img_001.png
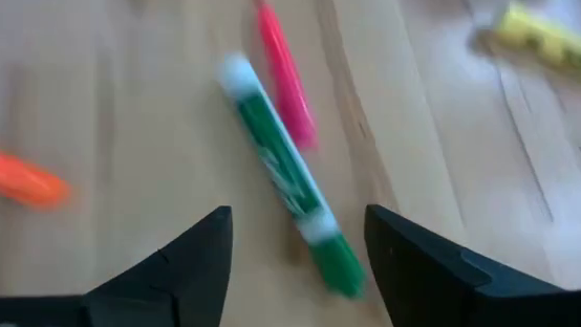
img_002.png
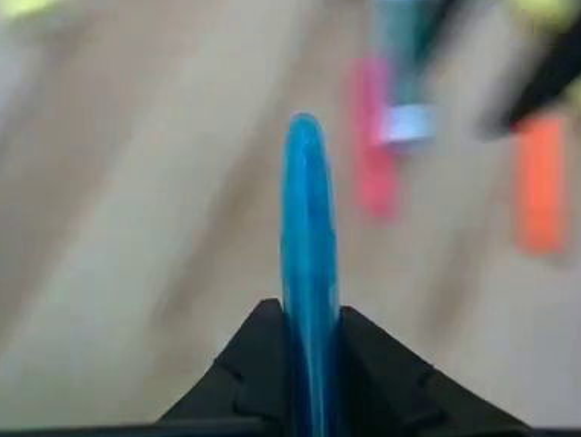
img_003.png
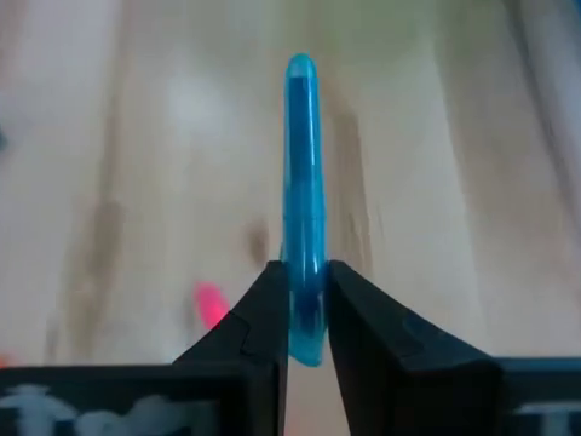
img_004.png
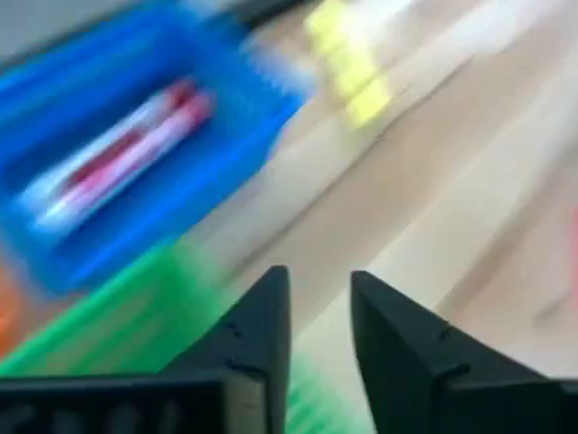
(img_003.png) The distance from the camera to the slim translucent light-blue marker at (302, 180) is 4 inches.
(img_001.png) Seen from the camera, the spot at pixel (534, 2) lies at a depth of 10 inches.
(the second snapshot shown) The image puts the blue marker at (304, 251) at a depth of 4 inches.
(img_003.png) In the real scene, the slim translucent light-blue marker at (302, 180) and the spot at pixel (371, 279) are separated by 3 inches, point to point.
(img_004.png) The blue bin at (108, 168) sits 9 inches from the camera.
